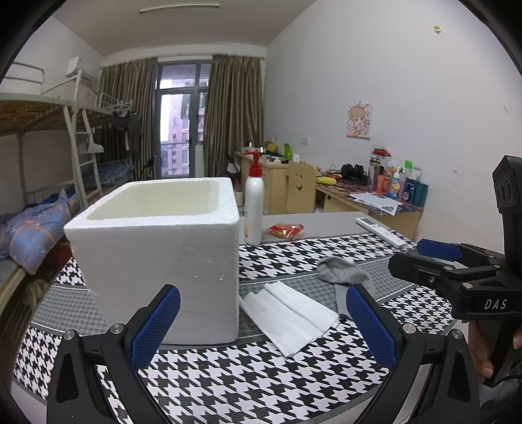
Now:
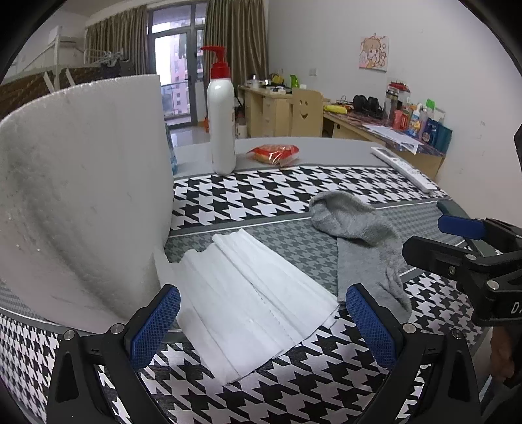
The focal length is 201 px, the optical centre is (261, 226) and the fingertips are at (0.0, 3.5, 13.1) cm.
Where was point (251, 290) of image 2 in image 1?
[290, 311]
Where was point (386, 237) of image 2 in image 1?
[363, 280]
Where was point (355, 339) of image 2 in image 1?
[350, 333]
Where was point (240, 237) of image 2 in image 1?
[279, 285]
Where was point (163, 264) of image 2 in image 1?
[240, 300]
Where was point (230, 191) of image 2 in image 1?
[262, 258]
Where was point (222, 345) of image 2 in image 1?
[281, 339]
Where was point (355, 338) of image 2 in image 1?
[350, 332]
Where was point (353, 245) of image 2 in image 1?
[343, 286]
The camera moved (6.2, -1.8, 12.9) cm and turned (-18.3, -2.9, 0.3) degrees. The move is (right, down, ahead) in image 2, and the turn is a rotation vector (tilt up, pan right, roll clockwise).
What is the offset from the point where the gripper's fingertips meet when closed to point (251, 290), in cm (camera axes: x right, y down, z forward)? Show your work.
Match in image 1: (290, 311)
Lens distortion: too large to triangulate
Estimated depth ≈ 15.0 cm
Right of the camera = (x - centre x) × depth / focal length = (251 - 261) × 15.0 / 201 = -0.7 cm
Down from the camera = (y - centre y) × depth / focal length = (290 - 226) × 15.0 / 201 = 4.8 cm
Offset = (right, down, depth) - fingertips = (-0.7, 4.8, 15.0) - (0.0, 3.5, 13.1) = (-0.7, 1.3, 1.9) cm
Would the fingertips close on that exact spot? no
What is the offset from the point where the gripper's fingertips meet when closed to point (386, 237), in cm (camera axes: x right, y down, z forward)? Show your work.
Match in image 1: (363, 280)
Lens distortion: too large to triangulate
Estimated depth ≈ 16.7 cm
Right of the camera ≈ 12.0 cm
Down from the camera ≈ 1.1 cm
Offset = (right, down, depth) - fingertips = (12.0, 1.1, 16.7) - (0.0, 3.5, 13.1) = (12.0, -2.4, 3.6) cm
Would the fingertips close on that exact spot? no
